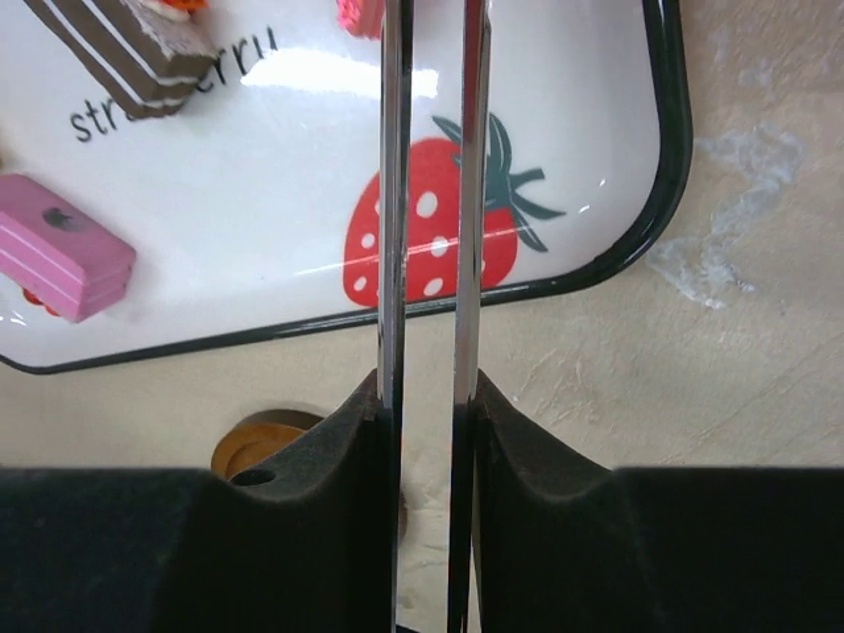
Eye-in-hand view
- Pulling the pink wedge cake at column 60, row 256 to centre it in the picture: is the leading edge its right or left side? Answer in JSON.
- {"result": "right"}
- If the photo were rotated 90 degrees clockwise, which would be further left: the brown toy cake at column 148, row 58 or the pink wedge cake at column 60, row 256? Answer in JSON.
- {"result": "the pink wedge cake"}
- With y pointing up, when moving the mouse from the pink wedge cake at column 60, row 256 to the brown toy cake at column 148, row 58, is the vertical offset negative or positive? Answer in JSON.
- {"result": "positive"}
